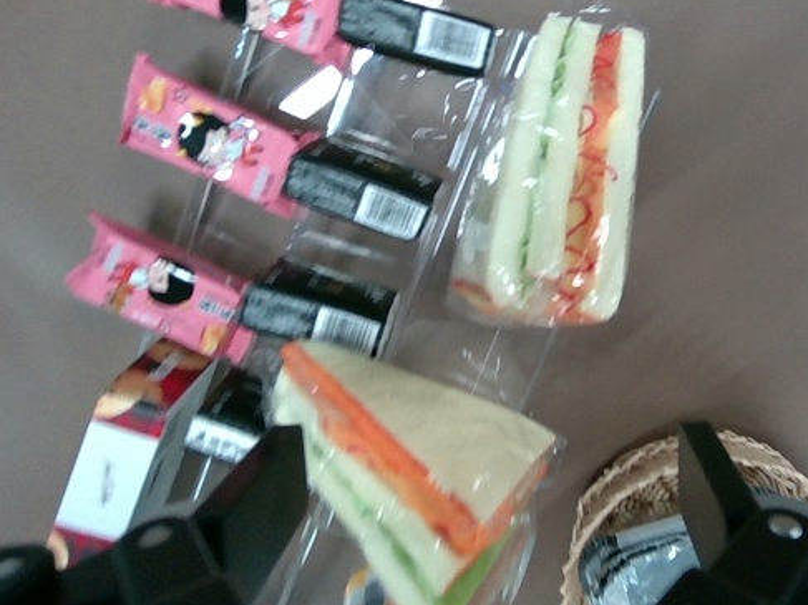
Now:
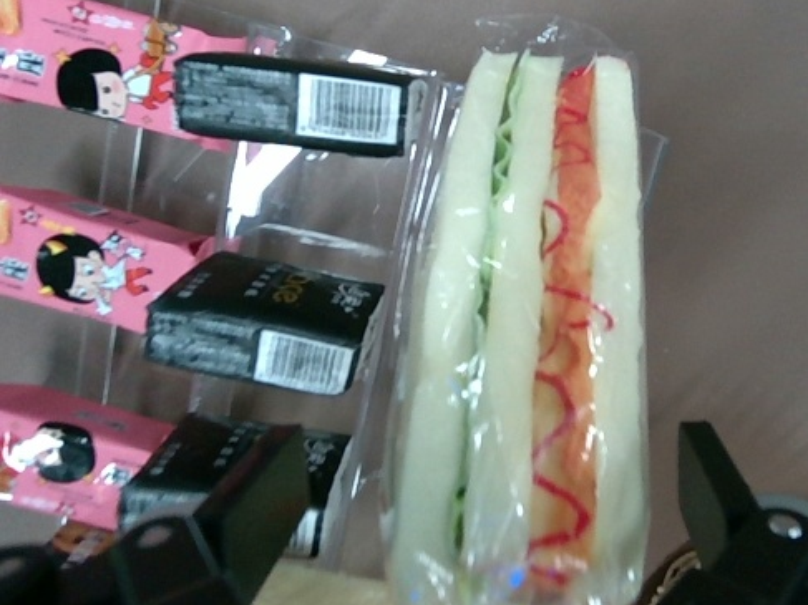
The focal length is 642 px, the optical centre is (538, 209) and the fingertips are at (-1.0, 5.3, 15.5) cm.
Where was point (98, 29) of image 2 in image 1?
out of view
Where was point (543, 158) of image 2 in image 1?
[584, 82]
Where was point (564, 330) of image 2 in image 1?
[589, 176]
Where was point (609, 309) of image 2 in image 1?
[616, 169]
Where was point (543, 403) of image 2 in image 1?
[574, 211]
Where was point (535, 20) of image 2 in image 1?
out of view
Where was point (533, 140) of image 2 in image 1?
[579, 70]
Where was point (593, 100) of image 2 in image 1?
[618, 53]
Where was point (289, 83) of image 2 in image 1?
[415, 16]
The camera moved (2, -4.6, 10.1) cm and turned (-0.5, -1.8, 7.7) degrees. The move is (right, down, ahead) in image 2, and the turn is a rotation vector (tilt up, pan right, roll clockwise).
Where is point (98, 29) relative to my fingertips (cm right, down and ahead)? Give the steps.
Same point in image 1: out of view, so can't triangulate
Depth ~ 27.2 cm
Right of the camera ~ -18.9 cm
Down from the camera ~ -7.8 cm
Offset = (right, down, depth) - fingertips = (-18.9, -7.8, 27.2) - (-1.0, 5.3, 15.5) = (-17.9, -13.1, 11.7) cm
Between the fingers? no
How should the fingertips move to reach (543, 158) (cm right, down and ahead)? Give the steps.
Same point in image 1: (584, 82)
Lens distortion: small
Corrected for the turn = (584, 82) rotated by (0.5, 1.8, -7.7) degrees = (586, 69)
Parallax in y = 69 - 158 = -89 px
Pixels from centre = 69 - 209 = -140 px
Depth = (focal length * move down - pixels from centre * move ahead) / parallax = (642 * (-4.6) - (-140) * 10.1) / (-89) = (-2953.2 - (-1414)) / (-89) = -1539.2 / (-89) = 17.3 cm
Right of the camera = (x - centre x) * depth / focal length = (543 - 538) * 17.3 / 642 = 0.1 cm
Down from the camera = (y - centre y) * depth / focal length = (158 - 209) * 17.3 / 642 = -1.4 cm
Offset = (right, down, depth) - fingertips = (0.1, -1.4, 17.3) - (-1.0, 5.3, 15.5) = (1.1, -6.7, 1.8) cm
Between the fingers? no
